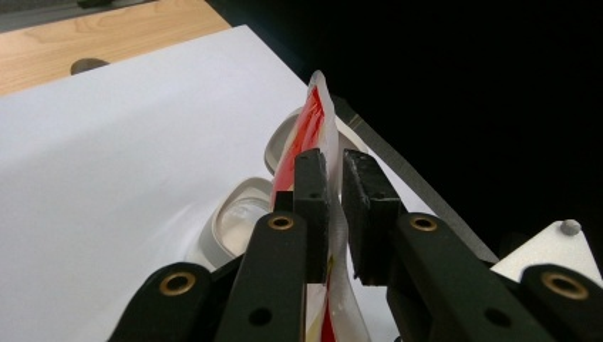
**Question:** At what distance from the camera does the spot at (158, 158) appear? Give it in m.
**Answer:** 0.333

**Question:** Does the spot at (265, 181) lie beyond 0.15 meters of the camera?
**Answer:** yes

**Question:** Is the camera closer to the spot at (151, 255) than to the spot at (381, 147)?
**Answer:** yes

